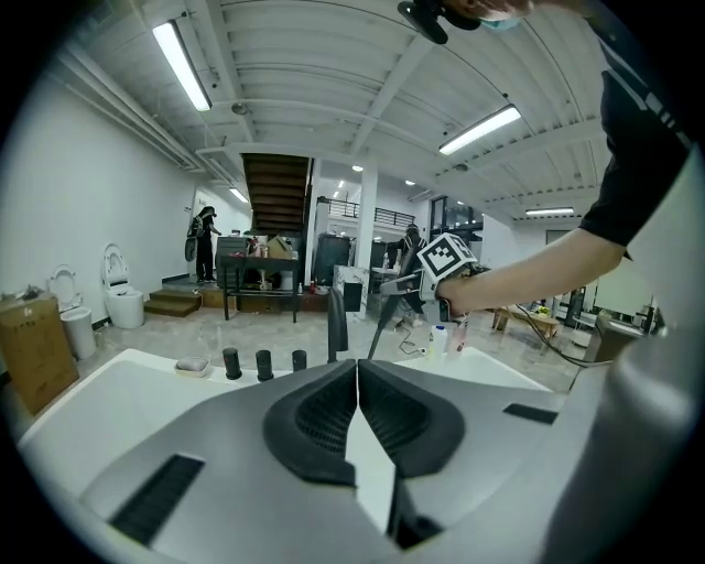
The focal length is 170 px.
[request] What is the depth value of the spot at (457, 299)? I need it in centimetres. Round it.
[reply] Approximately 27 cm
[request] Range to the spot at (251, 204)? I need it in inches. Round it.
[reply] Approximately 129 in
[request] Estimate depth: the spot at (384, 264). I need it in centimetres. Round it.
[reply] Approximately 303 cm
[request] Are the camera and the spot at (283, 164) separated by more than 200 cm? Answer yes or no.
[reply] Yes
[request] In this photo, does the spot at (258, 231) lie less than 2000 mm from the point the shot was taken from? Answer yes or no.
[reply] No
